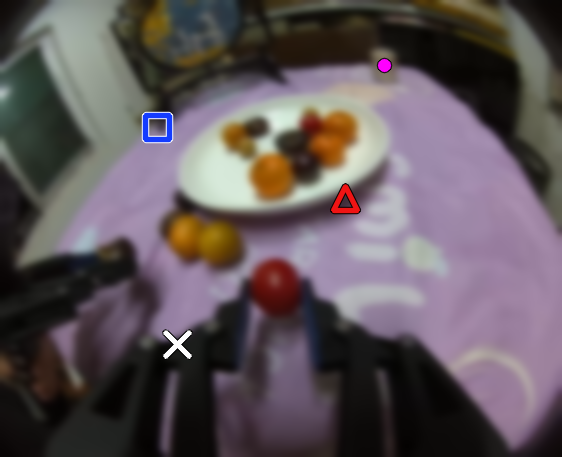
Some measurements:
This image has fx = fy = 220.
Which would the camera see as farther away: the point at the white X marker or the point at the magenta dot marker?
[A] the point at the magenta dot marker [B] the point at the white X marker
A
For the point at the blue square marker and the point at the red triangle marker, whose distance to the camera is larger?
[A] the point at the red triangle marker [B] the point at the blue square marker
B
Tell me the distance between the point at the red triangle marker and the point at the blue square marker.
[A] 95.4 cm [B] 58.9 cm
B
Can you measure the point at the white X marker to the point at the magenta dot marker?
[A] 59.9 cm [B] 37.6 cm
A
